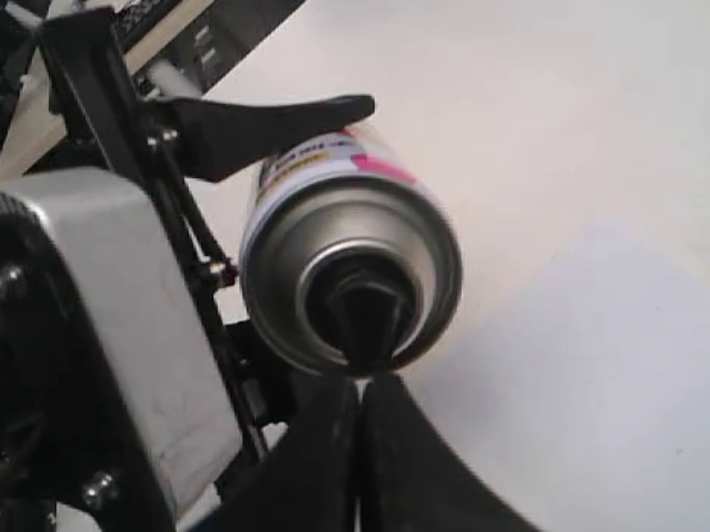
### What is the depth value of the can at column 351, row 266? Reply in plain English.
Close to 6.7in.

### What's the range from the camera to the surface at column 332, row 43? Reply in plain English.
29.2in.

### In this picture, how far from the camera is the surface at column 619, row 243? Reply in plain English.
Roughly 14.1in.

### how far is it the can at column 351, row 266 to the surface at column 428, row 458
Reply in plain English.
About 3.3in apart.

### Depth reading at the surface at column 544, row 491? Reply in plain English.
The depth is 12.0in.

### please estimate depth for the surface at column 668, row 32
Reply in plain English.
I'd say 17.0in.

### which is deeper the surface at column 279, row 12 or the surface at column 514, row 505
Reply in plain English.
The surface at column 279, row 12 is the more distant one.

